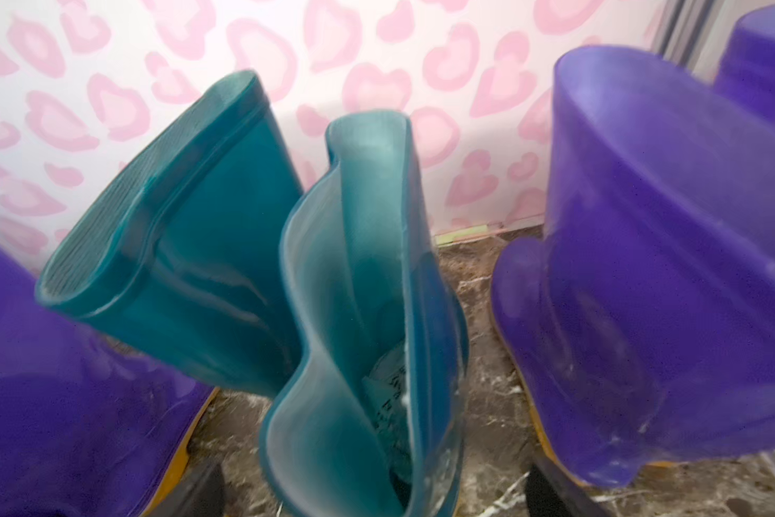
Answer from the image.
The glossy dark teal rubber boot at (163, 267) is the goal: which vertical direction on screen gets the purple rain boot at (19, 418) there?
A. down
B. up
B. up
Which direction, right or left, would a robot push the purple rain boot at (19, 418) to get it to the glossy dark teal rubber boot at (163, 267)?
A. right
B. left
A. right
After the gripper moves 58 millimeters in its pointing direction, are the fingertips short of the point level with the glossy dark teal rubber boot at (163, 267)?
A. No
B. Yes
B. Yes
